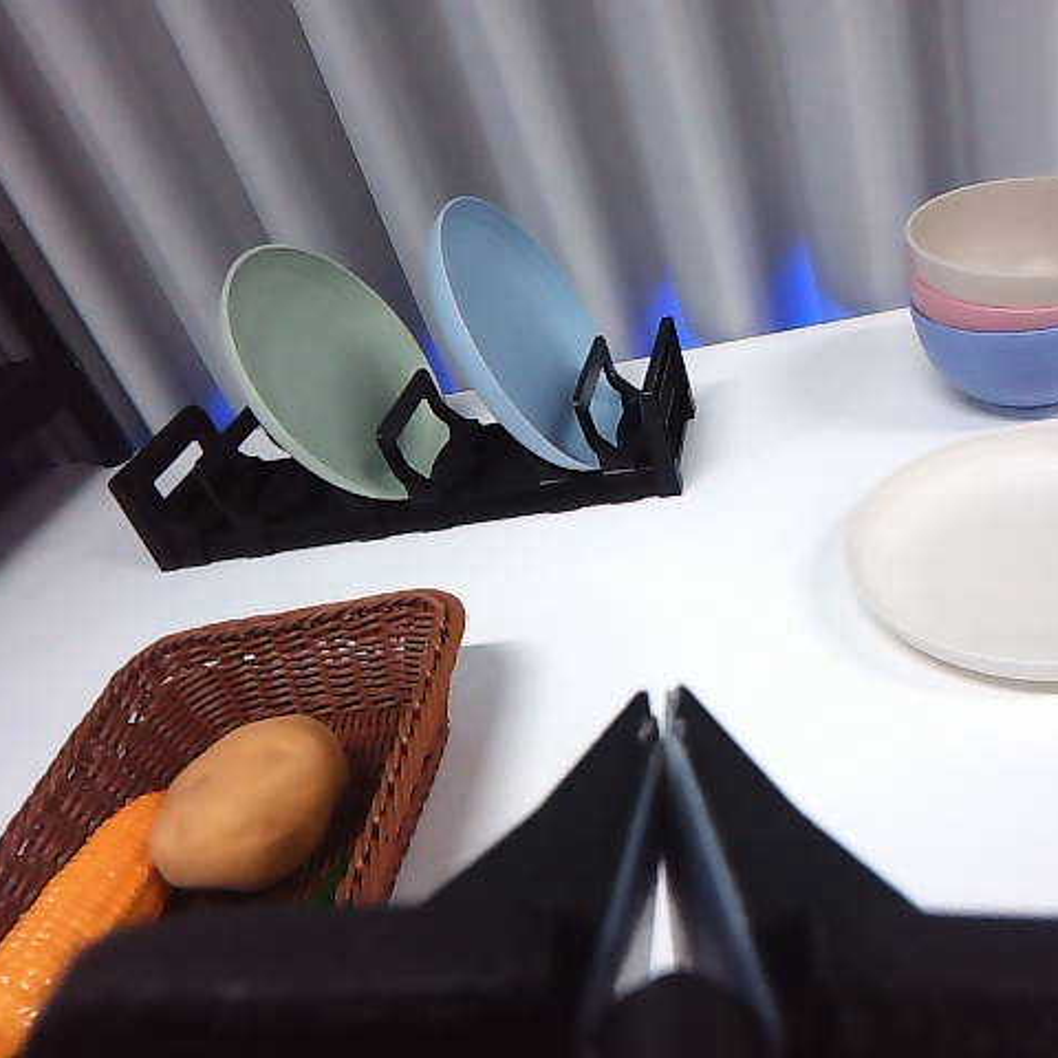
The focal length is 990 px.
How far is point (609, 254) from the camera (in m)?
0.809
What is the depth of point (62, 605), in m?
0.720
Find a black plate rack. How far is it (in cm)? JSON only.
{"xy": [241, 505], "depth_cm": 71.8}
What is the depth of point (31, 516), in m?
0.854
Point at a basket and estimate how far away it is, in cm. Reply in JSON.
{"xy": [364, 666], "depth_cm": 51.6}
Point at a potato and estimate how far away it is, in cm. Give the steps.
Pixel: (245, 814)
Edges: (204, 754), (299, 863)
Size in pixels = √((299 - 204)² + (863 - 754)²) = 145 px
True size ≈ 6.2 cm
Distance from the camera = focal length × true size / size in pixels = 990 × 6.2 / 145 = 42.3 cm
